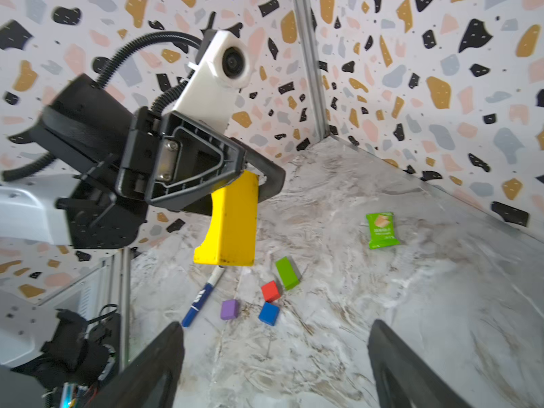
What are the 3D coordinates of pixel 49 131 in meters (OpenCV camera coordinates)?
(-0.192, -0.059, 0.202)

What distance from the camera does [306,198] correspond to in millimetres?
602

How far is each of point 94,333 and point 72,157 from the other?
46.2 centimetres

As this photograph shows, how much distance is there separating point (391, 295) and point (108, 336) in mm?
572

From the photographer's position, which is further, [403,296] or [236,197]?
[403,296]

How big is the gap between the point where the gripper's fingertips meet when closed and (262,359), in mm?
348

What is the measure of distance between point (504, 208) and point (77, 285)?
3.380 ft

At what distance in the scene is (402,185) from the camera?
0.53 m

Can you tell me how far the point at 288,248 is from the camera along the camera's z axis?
51.6 cm

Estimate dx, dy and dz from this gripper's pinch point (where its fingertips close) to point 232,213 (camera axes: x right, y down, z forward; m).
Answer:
(-0.025, -0.044, 0.048)

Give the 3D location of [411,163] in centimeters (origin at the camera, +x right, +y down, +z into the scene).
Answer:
(34.2, -9.4, 55.1)

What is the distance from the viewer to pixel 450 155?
456 mm

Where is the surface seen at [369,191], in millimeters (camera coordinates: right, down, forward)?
(236, -28, 549)

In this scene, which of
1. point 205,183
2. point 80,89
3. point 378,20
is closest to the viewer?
point 205,183

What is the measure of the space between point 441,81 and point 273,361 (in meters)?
0.54

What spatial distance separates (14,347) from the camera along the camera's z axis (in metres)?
0.33

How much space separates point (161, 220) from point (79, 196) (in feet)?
1.62

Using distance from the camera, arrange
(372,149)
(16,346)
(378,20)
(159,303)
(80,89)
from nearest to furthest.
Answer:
(80,89) → (16,346) → (378,20) → (159,303) → (372,149)

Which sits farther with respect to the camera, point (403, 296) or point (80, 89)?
point (403, 296)

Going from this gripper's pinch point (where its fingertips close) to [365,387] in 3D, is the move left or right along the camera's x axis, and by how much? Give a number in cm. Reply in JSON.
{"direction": "right", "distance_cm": 13.0}

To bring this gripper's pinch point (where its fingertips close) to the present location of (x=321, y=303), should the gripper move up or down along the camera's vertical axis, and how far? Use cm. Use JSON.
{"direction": "down", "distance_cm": 11.8}

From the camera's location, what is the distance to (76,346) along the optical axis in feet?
1.29

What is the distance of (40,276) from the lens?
0.64 meters

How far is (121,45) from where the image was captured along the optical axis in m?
0.49

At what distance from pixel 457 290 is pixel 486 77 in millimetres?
315

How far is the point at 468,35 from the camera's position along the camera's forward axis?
33.9 centimetres

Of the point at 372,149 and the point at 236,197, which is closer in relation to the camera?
the point at 236,197
